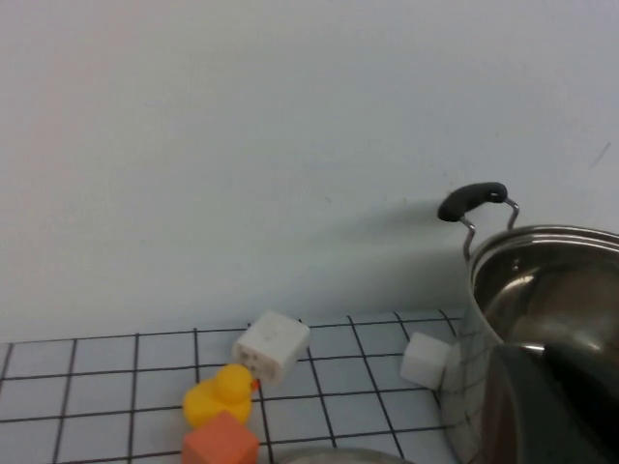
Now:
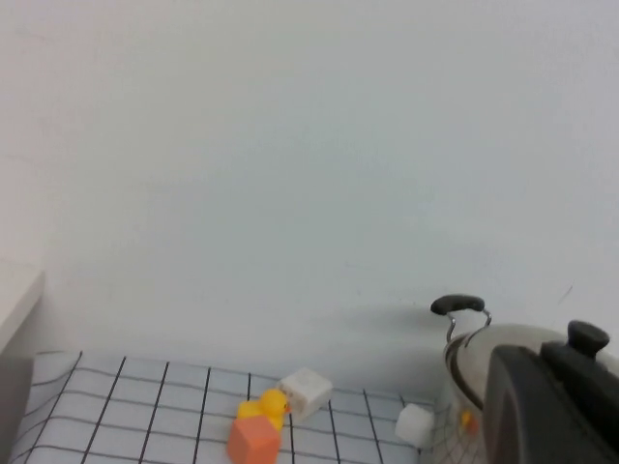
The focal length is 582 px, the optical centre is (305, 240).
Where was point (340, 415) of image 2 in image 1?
[325, 363]
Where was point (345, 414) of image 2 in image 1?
[331, 360]
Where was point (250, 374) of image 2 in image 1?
[195, 331]
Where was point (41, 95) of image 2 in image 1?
out of view
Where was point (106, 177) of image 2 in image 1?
out of view
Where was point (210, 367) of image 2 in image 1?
[138, 334]
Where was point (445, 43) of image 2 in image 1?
out of view
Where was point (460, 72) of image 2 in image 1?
out of view
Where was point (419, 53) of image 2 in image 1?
out of view
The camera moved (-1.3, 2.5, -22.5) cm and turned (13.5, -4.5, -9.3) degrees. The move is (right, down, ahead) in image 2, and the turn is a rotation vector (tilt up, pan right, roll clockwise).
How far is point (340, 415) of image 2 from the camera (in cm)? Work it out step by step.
Match in image 1: (325, 363)
Lens distortion: small
With the camera's turn undone = (325, 363) rotated by (-13.5, 4.5, 9.3) degrees = (341, 523)
Parallax in y = 523 - 415 = 108 px
Pixels from centre = 523 - 240 = 283 px
Depth = (focal length · move down - pixels from centre · move ahead) / parallax = (582 · 2.5 - 283 · (-22.5)) / 108 = (1455 - (-6367.5)) / 108 = 7822.5 / 108 = 72.4 cm
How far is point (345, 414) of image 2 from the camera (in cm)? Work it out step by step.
Match in image 1: (331, 360)
Lens distortion: small
With the camera's turn undone = (331, 360) rotated by (-13.5, 4.5, 9.3) degrees = (348, 521)
Parallax in y = 521 - 414 = 107 px
Pixels from centre = 521 - 240 = 281 px
Depth = (focal length · move down - pixels from centre · move ahead) / parallax = (582 · 2.5 - 281 · (-22.5)) / 107 = (1455 - (-6322.5)) / 107 = 7777.5 / 107 = 72.7 cm
